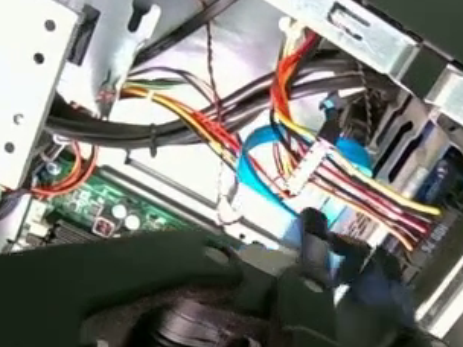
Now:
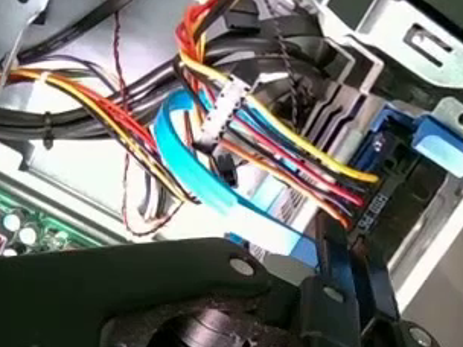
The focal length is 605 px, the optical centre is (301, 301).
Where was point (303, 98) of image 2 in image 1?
[376, 101]
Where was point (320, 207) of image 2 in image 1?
[390, 232]
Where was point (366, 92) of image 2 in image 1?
[434, 120]
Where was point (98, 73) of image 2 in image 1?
[194, 83]
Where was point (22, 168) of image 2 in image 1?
[127, 161]
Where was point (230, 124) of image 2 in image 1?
[316, 171]
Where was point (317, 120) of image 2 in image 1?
[389, 129]
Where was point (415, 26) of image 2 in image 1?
out of view
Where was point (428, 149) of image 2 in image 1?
out of view
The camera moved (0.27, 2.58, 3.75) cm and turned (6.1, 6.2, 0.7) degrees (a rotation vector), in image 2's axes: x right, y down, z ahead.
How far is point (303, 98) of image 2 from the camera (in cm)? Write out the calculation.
Match in image 1: (376, 101)
Lens distortion: small
Without the rotation = (376, 101) rotated by (-6.1, -6.2, -0.7) degrees = (307, 171)
Parallax in y = 171 - 98 = 73 px
Pixels from centre = 171 - 301 = -130 px
Depth = (focal length * move down - pixels from centre * move ahead) / parallax = (605 * 2.58 - (-130) * 3.75) / 73 = (1560.9 - (-487.5)) / 73 = 2048.4 / 73 = 28.1 cm
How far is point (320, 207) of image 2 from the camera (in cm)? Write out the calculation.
Match in image 1: (390, 232)
Lens distortion: small
Without the rotation = (390, 232) rotated by (-6.1, -6.2, -0.7) degrees = (323, 296)
Parallax in y = 296 - 207 = 89 px
Pixels from centre = 296 - 301 = -5 px
Depth = (focal length * move down - pixels from centre * move ahead) / parallax = (605 * 2.58 - (-5) * 3.75) / 89 = (1560.9 - (-18.75)) / 89 = 1579.65 / 89 = 17.7 cm
